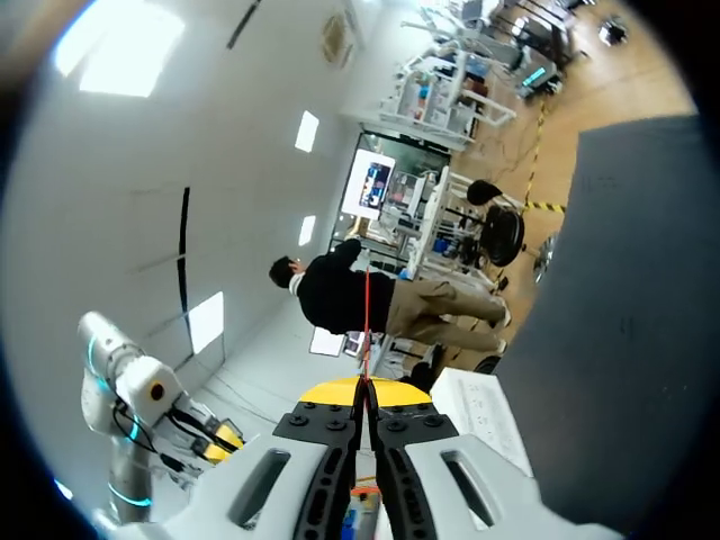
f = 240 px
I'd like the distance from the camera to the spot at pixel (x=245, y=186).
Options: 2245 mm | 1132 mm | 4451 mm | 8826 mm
2245 mm
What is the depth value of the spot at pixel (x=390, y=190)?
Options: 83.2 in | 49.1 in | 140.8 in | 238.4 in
83.2 in
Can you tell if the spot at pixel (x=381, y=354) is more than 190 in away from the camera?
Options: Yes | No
No
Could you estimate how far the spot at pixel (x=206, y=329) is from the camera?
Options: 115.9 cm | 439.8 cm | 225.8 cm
225.8 cm
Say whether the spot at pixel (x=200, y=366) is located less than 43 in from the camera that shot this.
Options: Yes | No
No
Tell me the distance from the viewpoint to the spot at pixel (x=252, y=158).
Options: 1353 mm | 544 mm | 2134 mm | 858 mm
2134 mm
